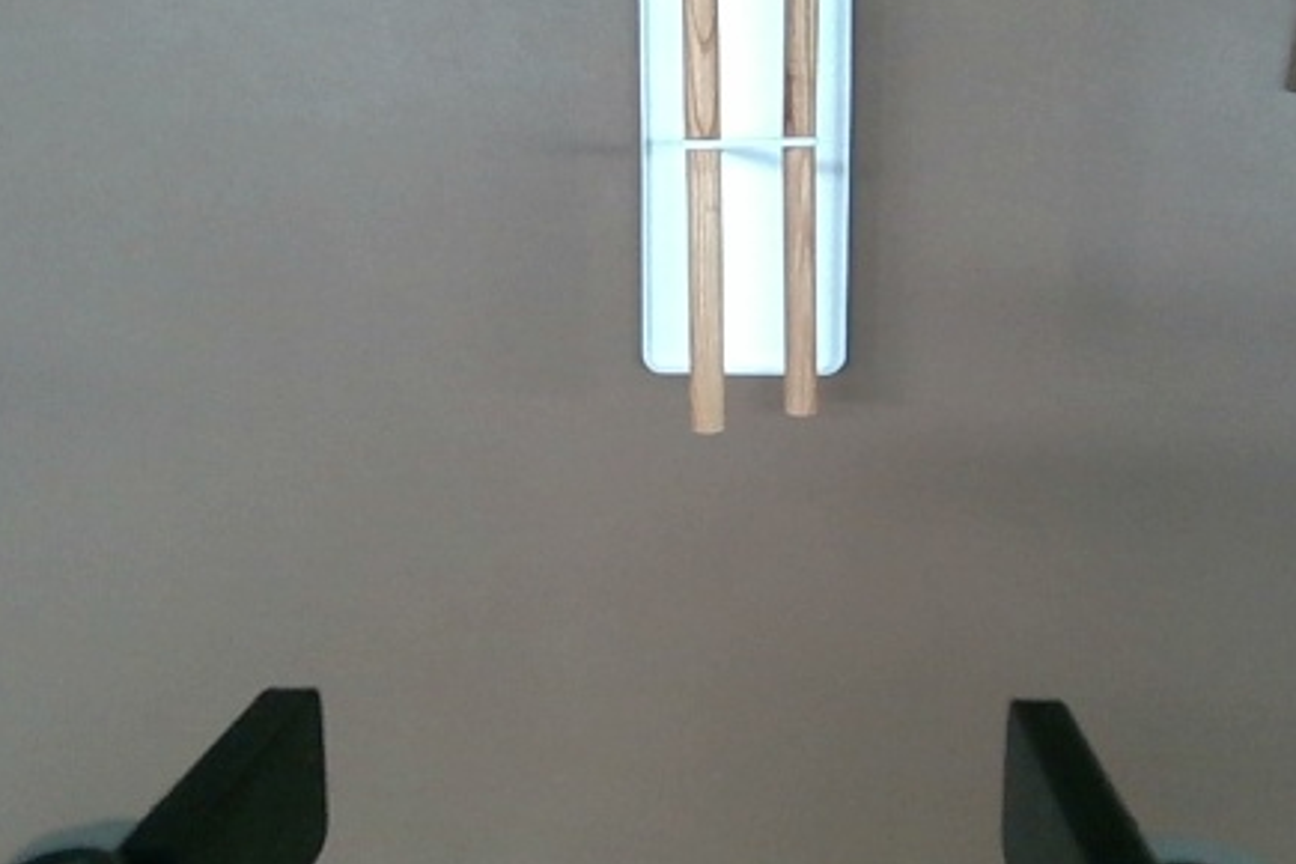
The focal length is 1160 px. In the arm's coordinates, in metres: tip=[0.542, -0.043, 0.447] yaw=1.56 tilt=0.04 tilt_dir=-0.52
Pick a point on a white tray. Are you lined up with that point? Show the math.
White tray: at (749, 239)
Going straight down, the gripper lands at: (738, 340)
Gap right in the image ≈ 0.006 m
Gap up in the image ≈ 0.053 m
Image right, in the arm's axes = (cos(yaw), sin(yaw)) = (cos(1.56), sin(1.56)) = (0.011, 1.000)
Image up, in the arm's axes = (-sin(yaw), cos(yaw)) = (-1.000, 0.011)
Move = gap right · image right + gap up · image up = 0.006 · (0.011, 1.000) + 0.053 · (-1.000, 0.011) = (-0.053, 0.007) m
New position = tip + move = (0.542, -0.043) + (-0.053, 0.007) = (0.489, -0.036) m
Distance to move = √((-0.053)² + 0.007²) = 0.053 m
Lined up (within 0.02 m)? 0.053 ≥ 0.02, so no
